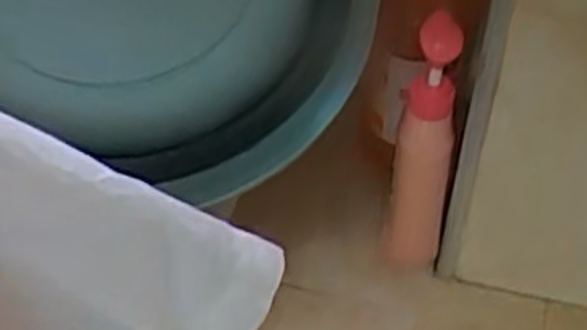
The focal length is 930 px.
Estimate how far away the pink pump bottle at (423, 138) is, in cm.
76.2
